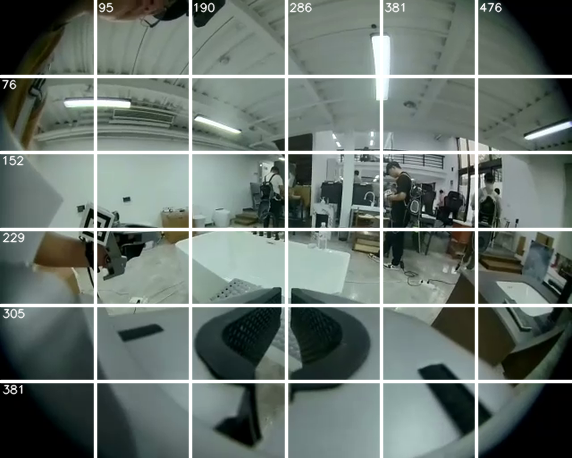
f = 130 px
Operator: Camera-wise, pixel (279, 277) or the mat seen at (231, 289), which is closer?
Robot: mat seen at (231, 289)
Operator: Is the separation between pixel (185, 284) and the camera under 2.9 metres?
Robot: Yes.
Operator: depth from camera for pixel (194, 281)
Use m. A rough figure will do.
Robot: 1.0
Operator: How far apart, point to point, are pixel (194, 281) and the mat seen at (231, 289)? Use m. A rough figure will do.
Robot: 0.7
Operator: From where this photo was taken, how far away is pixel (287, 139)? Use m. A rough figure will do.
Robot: 3.6
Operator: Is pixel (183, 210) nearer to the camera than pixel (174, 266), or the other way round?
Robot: pixel (174, 266)
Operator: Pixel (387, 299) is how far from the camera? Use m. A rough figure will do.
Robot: 1.1
